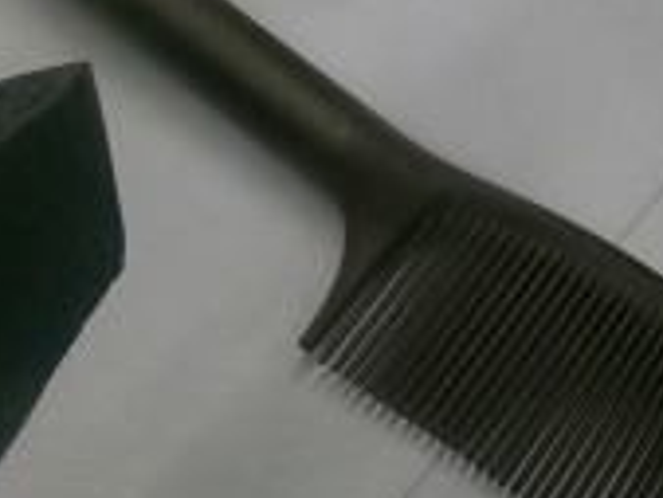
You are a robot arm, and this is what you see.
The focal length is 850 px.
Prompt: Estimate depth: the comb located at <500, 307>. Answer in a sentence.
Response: The comb located at <500, 307> lies at roughly 6.4 inches from the camera.

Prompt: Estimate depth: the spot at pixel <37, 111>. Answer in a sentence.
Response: The spot at pixel <37, 111> lies at roughly 3.1 inches from the camera.

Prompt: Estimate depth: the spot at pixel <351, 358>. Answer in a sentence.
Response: The spot at pixel <351, 358> lies at roughly 6.4 inches from the camera.

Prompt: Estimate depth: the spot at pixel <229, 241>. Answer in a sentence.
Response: The spot at pixel <229, 241> lies at roughly 6.8 inches from the camera.

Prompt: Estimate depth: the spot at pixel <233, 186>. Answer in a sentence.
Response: The spot at pixel <233, 186> lies at roughly 6.9 inches from the camera.

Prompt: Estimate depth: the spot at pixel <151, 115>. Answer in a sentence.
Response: The spot at pixel <151, 115> lies at roughly 7.1 inches from the camera.

